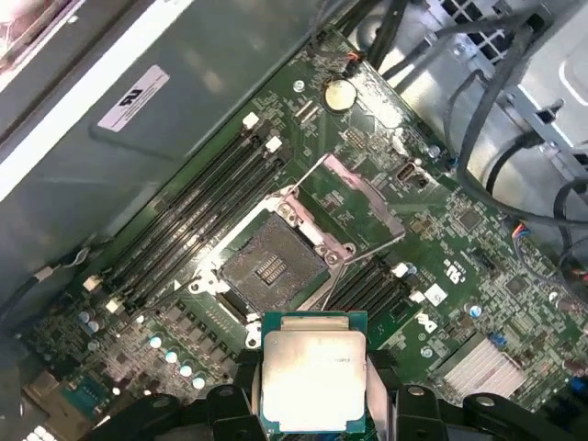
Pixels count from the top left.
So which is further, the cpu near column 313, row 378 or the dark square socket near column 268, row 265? The dark square socket.
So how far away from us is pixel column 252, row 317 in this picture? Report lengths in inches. 10.0 inches.
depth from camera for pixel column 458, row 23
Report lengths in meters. 0.244 meters.
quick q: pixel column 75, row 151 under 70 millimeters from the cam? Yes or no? No.
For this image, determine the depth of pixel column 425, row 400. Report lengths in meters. 0.100 meters.
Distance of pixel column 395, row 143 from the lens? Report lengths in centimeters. 24.8 centimeters.
